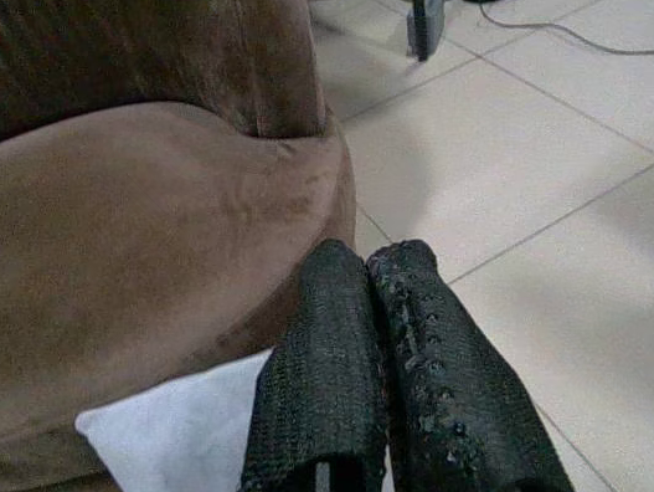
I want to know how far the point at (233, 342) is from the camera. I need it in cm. 54.8
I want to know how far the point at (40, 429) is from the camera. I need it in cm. 49.5
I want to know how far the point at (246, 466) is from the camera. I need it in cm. 5.8
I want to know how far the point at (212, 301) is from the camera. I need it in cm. 53.1
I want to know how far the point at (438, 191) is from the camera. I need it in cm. 107.0
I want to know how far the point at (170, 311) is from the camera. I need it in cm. 51.9
